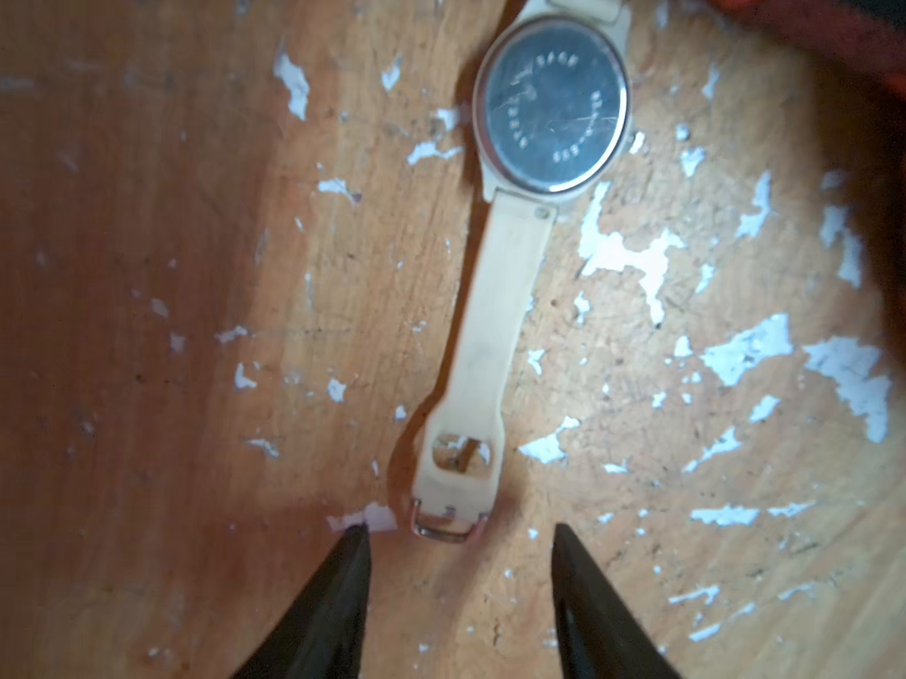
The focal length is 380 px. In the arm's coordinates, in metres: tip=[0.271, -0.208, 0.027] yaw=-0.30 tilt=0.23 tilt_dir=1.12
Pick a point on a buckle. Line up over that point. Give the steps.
Buckle: pixel (447, 535)
Where the gripper would land: (457, 511)
Error right in the image ~ -0.003 m
Error up in the image ~ -0.008 m
Image right, in the arm's axes = (cos(yaw), sin(yaw)) = (cos(-0.30), sin(-0.30)) = (0.955, -0.296)
Image up, in the arm's axes = (-sin(yaw), cos(yaw)) = (0.296, 0.955)
Move = error right * image right + error up * image up = -0.003 * (0.955, -0.296) + (-0.008) * (0.296, 0.955) = (-0.005, -0.007) m
Goal = tip + move = (0.271, -0.208) + (-0.005, -0.007) = (0.266, -0.215) m
Distance to move = sqrt((-0.005)**2 + (-0.007)**2) = 0.009 m
Already lined up (within 0.02 m)? 0.009 < 0.02, so yes
